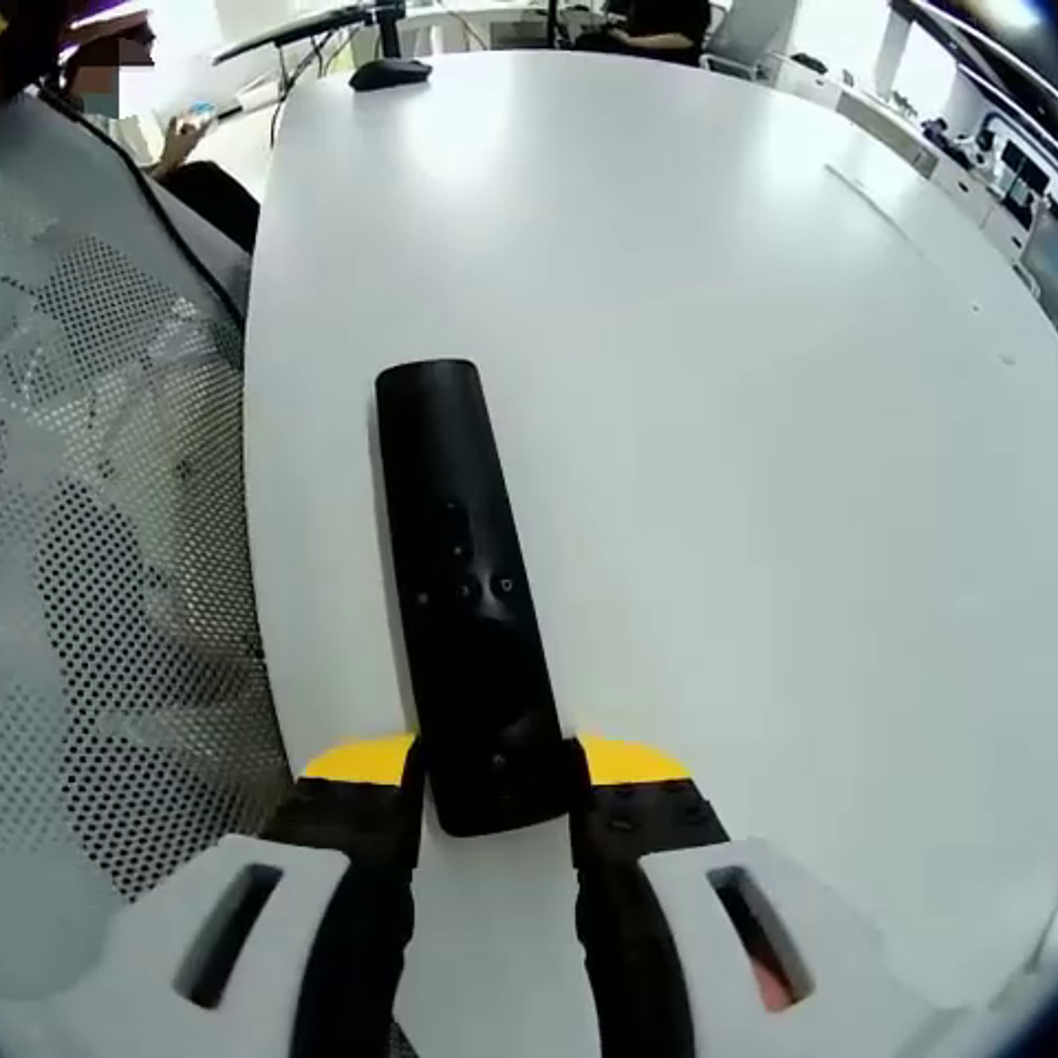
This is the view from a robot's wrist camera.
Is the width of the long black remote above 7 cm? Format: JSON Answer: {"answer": false}
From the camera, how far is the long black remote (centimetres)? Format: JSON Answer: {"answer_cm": 10.9}
